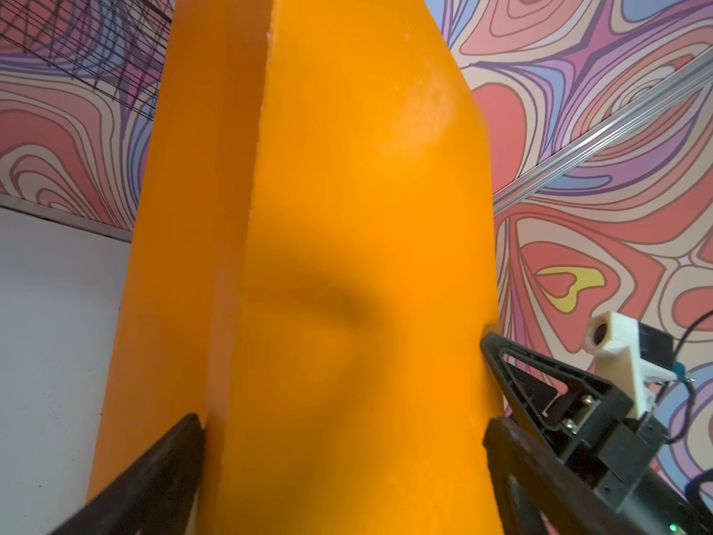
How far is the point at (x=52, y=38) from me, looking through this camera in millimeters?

333

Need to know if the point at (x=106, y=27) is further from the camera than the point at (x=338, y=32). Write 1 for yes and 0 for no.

1

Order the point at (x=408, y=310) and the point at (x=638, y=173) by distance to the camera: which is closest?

point at (x=408, y=310)

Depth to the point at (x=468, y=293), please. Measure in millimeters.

223

